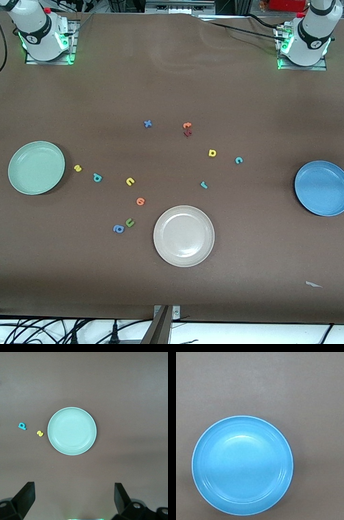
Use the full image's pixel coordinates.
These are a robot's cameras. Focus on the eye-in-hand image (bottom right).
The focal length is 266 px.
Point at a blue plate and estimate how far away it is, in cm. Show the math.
Location: (242, 465)
Edges: (191, 465), (293, 465)
Size in the image = 293 - 191 = 102 px
True size: about 19.6 cm
Depth = focal length * true size / size in the image = 266 * 19.6 / 102 = 51.1 cm
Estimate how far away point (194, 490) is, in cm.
54.4
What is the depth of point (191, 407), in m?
0.516
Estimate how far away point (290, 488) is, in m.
0.542
